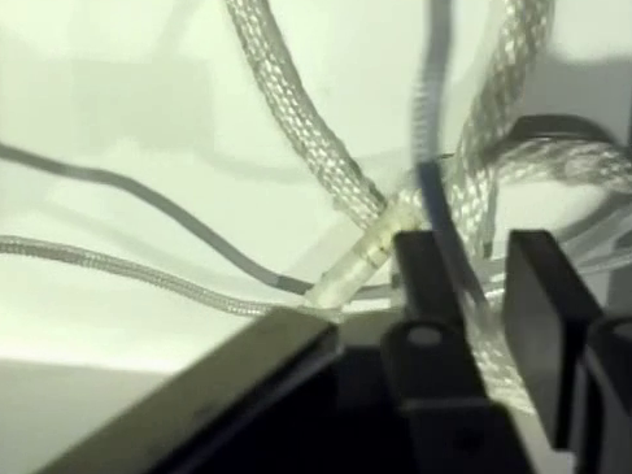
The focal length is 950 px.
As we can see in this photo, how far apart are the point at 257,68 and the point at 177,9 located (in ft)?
0.136

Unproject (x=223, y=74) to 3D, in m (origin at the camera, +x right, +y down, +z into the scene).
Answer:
(-0.038, -0.068, 0.393)

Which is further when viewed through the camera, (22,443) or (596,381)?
(22,443)

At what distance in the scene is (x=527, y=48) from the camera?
35.7 cm

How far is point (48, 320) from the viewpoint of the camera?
17.33 inches

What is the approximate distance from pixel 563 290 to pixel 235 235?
28.3cm

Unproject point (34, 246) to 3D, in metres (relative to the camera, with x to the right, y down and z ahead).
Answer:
(-0.125, 0.004, 0.424)

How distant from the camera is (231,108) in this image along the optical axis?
0.397 metres

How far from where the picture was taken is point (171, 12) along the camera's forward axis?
1.269 feet

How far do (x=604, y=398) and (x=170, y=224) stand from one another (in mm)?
318

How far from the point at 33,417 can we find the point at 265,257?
0.119 metres

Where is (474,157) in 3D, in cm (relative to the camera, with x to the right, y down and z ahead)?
(6.2, -3.1, 37.2)

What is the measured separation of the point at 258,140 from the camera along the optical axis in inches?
15.76

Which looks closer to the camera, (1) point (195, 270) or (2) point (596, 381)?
(2) point (596, 381)

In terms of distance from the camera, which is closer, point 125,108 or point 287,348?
point 287,348

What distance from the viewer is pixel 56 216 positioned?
42.3 cm

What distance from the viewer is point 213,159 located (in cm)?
40.6

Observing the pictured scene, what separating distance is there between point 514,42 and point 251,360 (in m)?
0.266

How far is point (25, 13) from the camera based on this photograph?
39.4 centimetres

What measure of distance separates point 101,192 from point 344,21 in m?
0.131

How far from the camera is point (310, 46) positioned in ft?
1.248
